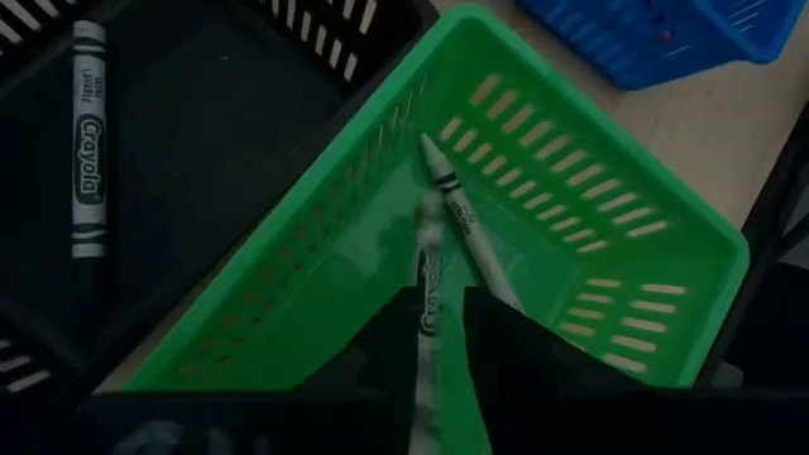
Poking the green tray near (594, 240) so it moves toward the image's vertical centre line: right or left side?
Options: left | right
right
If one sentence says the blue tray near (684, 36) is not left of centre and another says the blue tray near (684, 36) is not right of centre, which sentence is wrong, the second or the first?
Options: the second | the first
the second
